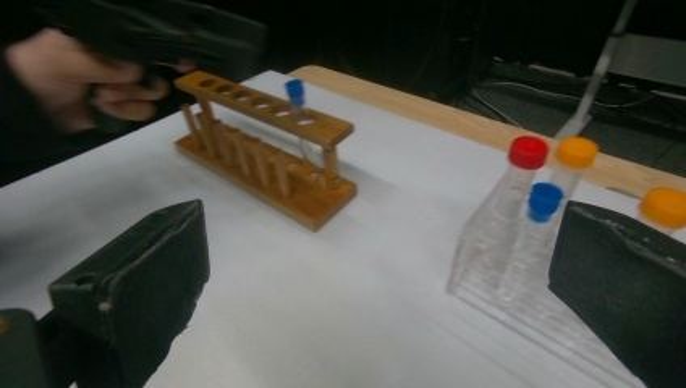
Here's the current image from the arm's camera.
The blue cap near column 546, row 194 — real length? (Unit: millimeters)
Around 21 mm.
So how far is the wooden rack near column 303, row 188 from the blue cap near column 546, row 194? (Unit: millimeters)
Around 229 mm.
So which is further, the wooden rack or the blue cap near column 546, row 194?
The wooden rack.
